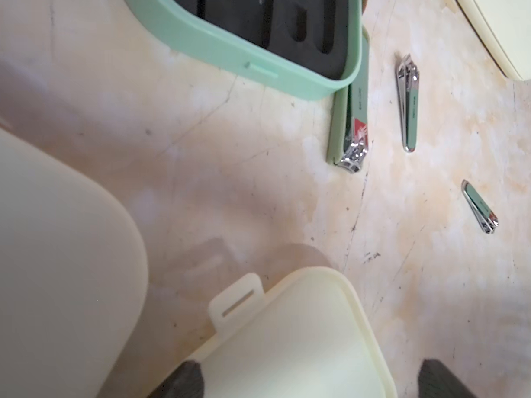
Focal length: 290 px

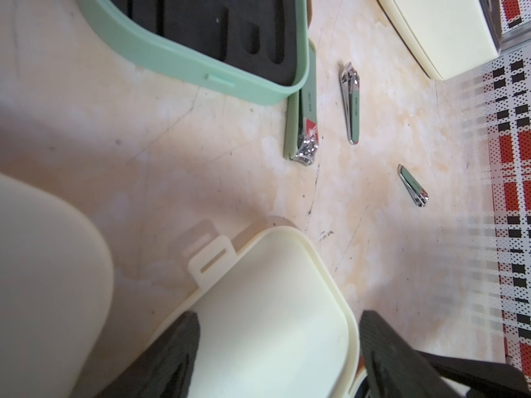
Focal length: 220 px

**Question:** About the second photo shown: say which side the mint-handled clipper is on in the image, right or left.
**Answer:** right

